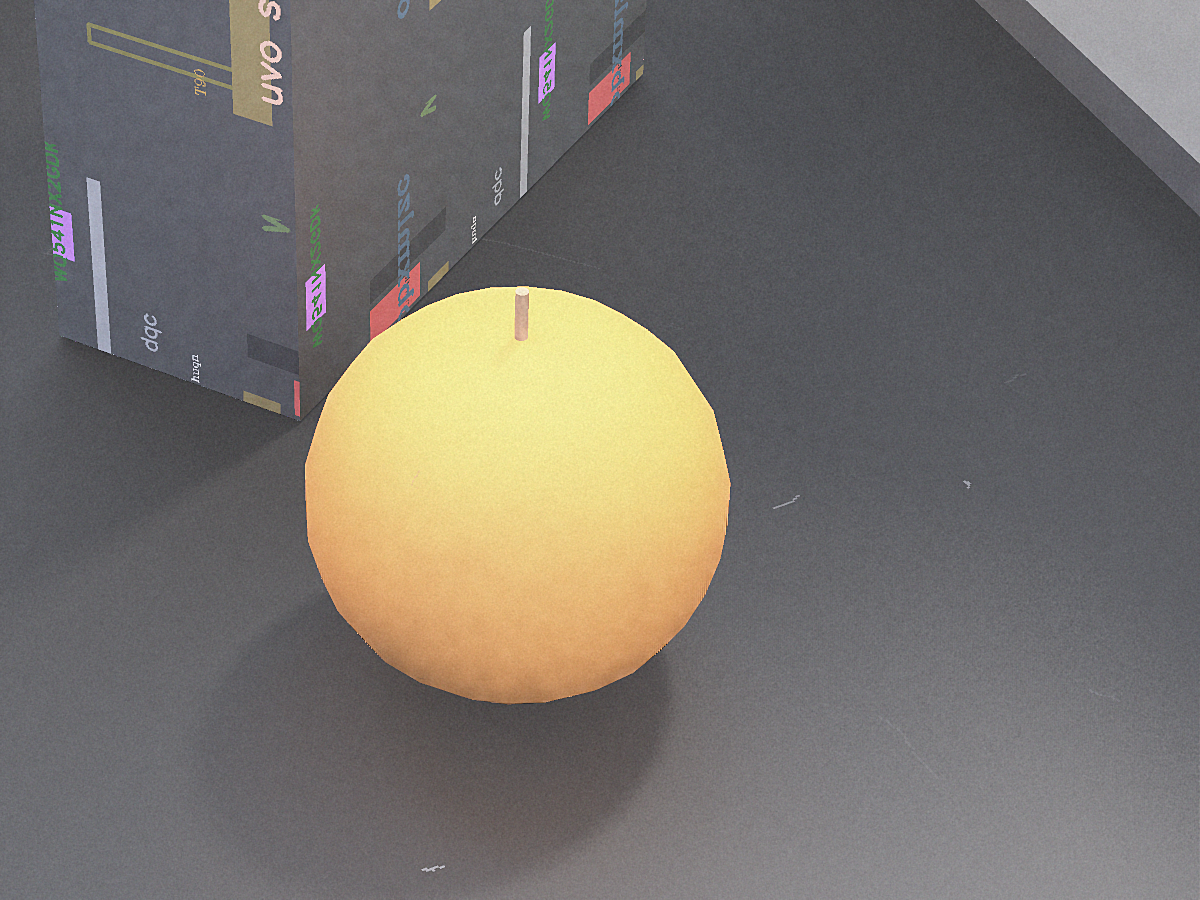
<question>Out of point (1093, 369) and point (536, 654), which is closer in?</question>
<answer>Point (536, 654).</answer>
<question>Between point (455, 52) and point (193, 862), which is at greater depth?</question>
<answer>Point (455, 52).</answer>
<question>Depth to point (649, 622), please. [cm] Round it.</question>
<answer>Approximately 63 cm.</answer>
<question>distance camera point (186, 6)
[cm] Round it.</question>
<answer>Approximately 68 cm.</answer>
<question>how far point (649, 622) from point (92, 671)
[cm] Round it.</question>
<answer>Approximately 11 cm.</answer>
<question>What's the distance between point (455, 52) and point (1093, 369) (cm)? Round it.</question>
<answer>Approximately 15 cm.</answer>
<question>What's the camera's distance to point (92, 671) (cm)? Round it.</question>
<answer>Approximately 67 cm.</answer>
